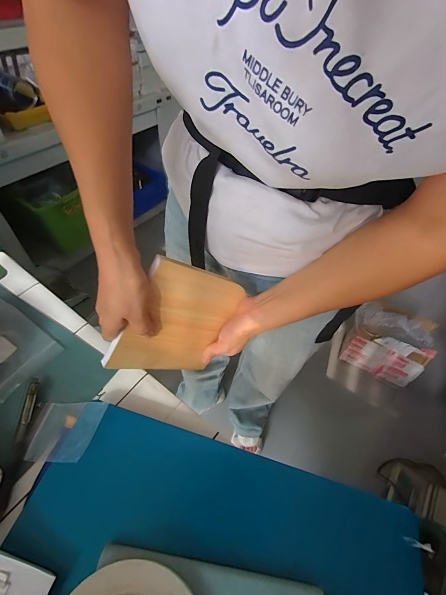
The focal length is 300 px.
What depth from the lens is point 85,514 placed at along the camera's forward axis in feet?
0.871

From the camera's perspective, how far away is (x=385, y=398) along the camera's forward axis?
1105 millimetres

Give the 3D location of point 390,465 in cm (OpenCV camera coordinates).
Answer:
(53.2, 53.4, 94.4)

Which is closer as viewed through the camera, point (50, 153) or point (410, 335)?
point (410, 335)

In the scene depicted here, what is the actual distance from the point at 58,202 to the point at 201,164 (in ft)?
3.564

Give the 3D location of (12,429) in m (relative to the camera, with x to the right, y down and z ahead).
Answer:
(-0.229, 0.143, 0.323)

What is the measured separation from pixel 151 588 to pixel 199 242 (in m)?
0.323

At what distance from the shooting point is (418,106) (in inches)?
5.24

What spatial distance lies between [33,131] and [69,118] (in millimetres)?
1160

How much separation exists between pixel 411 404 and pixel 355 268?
1049 mm

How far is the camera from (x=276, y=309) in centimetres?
35.1

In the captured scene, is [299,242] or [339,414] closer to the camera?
[299,242]

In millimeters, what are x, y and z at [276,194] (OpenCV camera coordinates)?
(53, -101, 292)

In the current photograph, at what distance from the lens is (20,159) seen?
1096 mm

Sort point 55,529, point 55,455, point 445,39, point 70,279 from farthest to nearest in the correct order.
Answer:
point 70,279
point 55,455
point 55,529
point 445,39

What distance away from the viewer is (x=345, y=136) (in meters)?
0.157

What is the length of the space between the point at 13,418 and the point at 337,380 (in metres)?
1.079

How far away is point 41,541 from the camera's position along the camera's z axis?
24.9 cm

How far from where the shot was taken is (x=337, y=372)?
1.164 m

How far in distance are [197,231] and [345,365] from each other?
3.347 feet

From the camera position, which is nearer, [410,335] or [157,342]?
[157,342]

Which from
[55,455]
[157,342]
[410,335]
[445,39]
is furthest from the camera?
[410,335]

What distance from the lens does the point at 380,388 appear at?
113.2 centimetres
